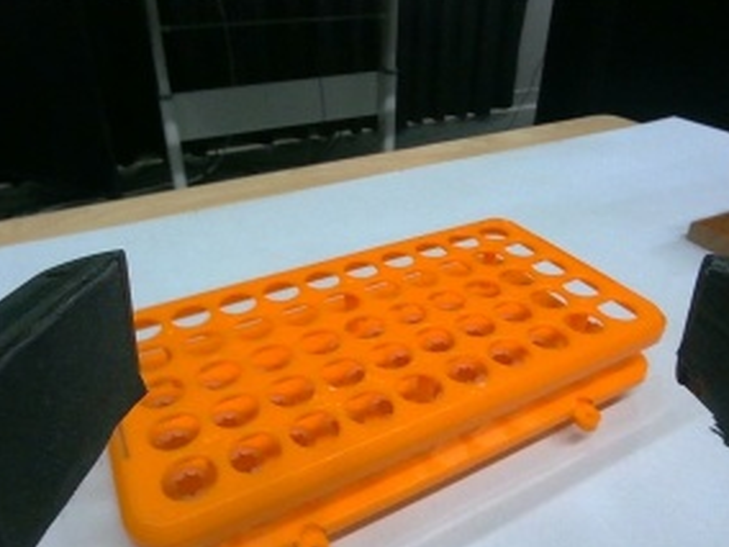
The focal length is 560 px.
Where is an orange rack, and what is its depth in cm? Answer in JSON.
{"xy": [352, 373], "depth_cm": 23.2}
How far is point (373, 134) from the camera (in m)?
2.47
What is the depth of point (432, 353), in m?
0.24
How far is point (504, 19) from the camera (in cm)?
250.7
